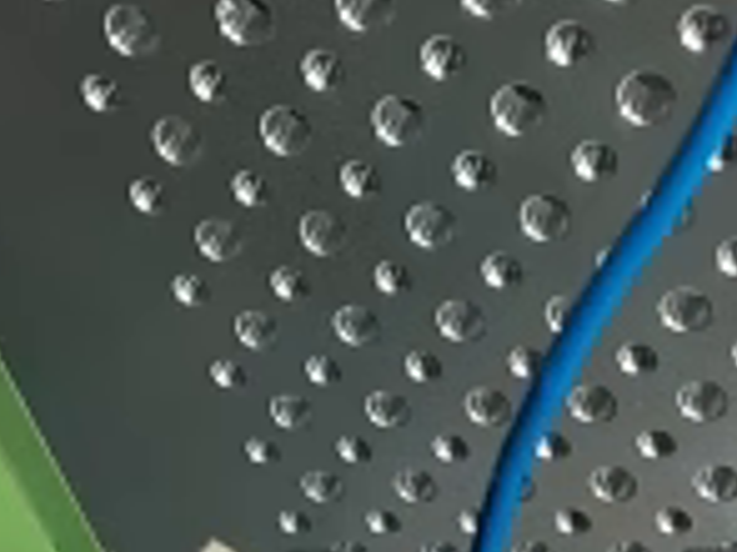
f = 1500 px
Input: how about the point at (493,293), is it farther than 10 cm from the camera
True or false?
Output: True
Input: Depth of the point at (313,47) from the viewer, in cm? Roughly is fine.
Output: About 24 cm from the camera.
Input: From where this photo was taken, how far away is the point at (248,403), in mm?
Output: About 299 mm.
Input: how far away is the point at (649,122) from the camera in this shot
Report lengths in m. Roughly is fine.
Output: The depth is 0.24 m.
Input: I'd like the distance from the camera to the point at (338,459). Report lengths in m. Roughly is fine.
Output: 0.30 m from the camera.
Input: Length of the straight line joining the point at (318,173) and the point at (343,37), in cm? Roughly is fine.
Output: approx 3 cm
